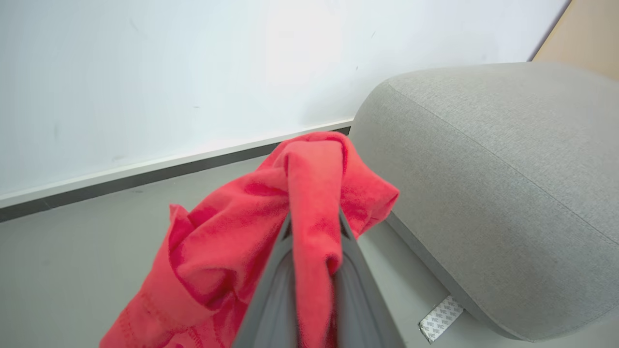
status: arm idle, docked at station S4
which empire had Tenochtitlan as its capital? The Aztec Empire
Quick one: depth of point x=564, y=107? Round it. Say it as you would aloud. Forty-four centimetres
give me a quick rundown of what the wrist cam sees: A bunched red cloth is at the gripper in the foreground, over a plain grey surface. A rounded grey upholstered piece sits on the right, and a pale wall or panel with a dark strip along its base runs across the back.
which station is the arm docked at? The arm is docked at station S4.
Is point x=535, y=84 nearer the camera than the seat at x=493, y=169, or is it the reverse? The seat at x=493, y=169
What's nearer the camera in this picture, point x=114, y=273 or point x=464, y=31? Point x=114, y=273
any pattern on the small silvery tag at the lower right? Yes, it has a repeating pattern of small marks across it.
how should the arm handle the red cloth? Pinch a thick fold, move slowly
